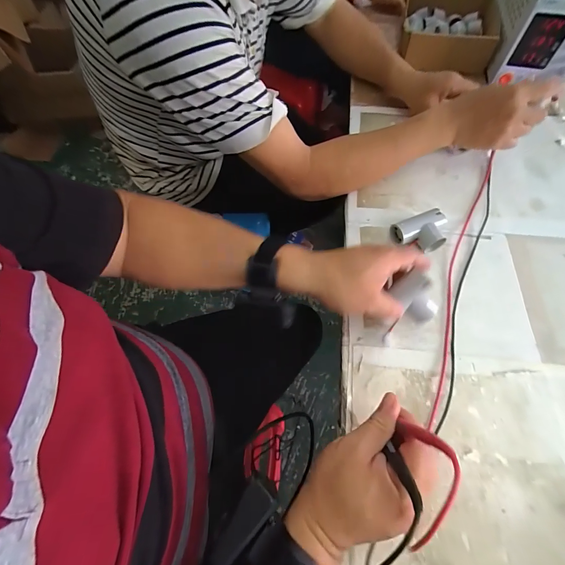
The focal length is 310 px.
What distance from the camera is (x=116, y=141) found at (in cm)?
64.8

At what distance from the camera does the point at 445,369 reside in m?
0.36

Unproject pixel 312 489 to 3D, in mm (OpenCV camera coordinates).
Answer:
(26, 178, 267)

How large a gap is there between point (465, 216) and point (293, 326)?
0.38 meters

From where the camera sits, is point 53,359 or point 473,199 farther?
point 473,199

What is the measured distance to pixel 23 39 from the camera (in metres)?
1.42

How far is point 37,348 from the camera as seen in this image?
8.05 inches

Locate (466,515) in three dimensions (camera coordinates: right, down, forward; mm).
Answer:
(183, 231, 304)

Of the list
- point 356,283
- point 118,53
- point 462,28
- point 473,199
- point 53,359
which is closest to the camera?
point 53,359

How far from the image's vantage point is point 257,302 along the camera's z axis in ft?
1.17

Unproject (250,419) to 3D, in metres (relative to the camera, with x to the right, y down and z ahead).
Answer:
(-0.067, 0.288, 0.654)

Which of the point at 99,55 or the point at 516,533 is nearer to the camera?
the point at 516,533

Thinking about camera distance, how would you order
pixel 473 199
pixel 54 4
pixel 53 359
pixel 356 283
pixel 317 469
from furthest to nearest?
pixel 54 4
pixel 473 199
pixel 356 283
pixel 317 469
pixel 53 359

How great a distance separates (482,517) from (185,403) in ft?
1.04

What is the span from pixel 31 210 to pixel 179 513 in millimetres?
296

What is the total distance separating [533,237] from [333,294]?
0.35 metres

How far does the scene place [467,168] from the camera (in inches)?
19.76

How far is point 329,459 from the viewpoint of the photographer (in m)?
0.28

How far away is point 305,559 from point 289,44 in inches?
33.85

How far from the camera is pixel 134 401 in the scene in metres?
0.26

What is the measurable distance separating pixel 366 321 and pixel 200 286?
0.22 metres

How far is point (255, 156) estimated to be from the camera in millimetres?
445

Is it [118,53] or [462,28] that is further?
[462,28]
